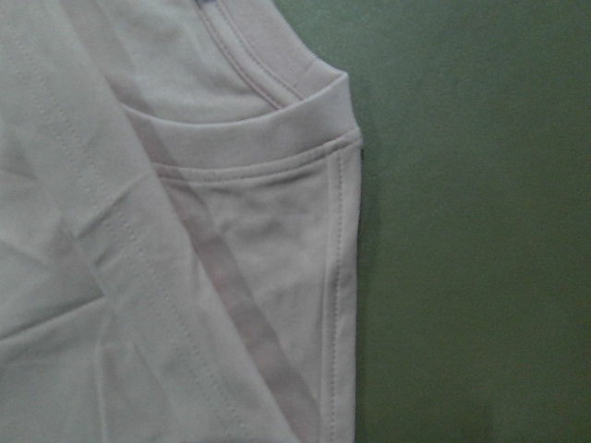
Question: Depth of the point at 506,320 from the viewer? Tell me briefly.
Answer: Somewhere near 14.6 cm.

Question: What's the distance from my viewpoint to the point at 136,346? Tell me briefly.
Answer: Approximately 15.1 cm.

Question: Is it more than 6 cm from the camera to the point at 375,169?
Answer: yep

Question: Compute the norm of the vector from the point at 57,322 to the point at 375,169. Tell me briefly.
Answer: About 12.5 cm apart.

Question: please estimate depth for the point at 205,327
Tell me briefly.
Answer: Its depth is about 14.9 cm.

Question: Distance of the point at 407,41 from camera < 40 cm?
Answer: yep

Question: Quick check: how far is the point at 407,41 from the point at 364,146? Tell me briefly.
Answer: Around 4.0 cm.

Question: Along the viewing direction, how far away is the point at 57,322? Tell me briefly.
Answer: Maybe 15.2 cm.

